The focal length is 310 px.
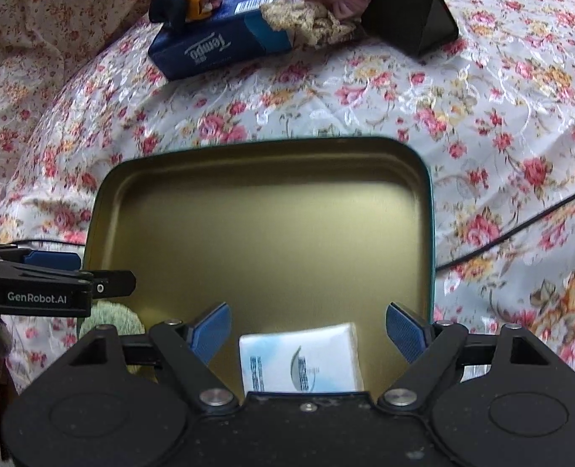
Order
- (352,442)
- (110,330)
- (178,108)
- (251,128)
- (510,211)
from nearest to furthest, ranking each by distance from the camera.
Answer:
(352,442) < (110,330) < (510,211) < (251,128) < (178,108)

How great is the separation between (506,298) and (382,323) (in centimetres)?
8.7

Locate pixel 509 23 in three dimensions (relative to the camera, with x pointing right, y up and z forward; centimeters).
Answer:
(24.4, 23.8, 22.5)

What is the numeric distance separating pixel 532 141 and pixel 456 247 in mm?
120

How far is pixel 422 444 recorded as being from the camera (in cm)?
4.1

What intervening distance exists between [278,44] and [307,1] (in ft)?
0.189

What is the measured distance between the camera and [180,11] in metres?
0.243

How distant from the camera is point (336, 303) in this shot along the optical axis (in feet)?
0.700

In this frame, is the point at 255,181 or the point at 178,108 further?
the point at 178,108

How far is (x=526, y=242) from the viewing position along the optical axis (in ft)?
0.588

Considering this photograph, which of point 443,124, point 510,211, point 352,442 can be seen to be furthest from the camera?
point 443,124

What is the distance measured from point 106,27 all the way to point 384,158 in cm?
68.4

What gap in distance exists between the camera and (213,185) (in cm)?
27.1

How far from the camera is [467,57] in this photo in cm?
22.7

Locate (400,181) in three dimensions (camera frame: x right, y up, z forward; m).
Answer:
(0.084, 0.040, 0.223)

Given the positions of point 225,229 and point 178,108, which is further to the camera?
point 178,108

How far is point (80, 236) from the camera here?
305 mm

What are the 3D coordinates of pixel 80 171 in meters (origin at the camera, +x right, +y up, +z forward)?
(-0.291, 0.084, 0.363)

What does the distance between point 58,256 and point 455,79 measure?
0.382 metres

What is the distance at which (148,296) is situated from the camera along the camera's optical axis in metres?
0.256

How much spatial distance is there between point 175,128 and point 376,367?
297 millimetres

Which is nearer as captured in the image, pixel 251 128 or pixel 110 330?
pixel 110 330

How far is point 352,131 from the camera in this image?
24.6 centimetres
